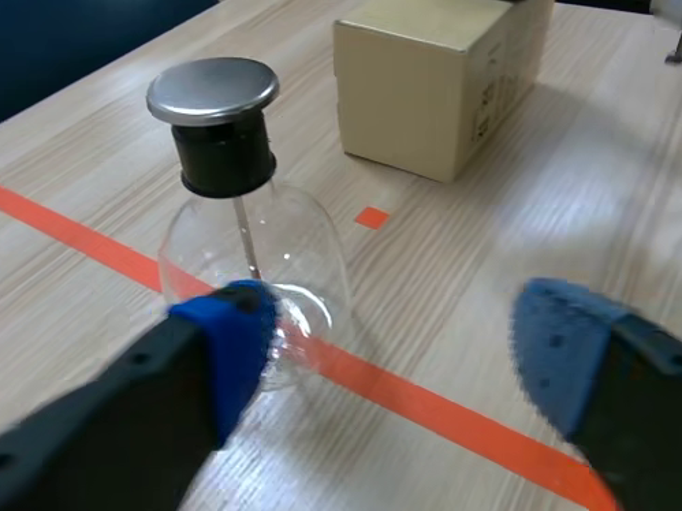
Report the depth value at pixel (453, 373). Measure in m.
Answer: 0.282
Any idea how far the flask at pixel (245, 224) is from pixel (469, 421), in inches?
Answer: 5.7
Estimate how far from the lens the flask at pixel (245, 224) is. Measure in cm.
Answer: 23.0
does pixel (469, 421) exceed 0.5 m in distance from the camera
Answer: Nope.
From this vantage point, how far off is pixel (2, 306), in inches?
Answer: 13.7
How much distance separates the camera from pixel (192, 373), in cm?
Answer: 9.7
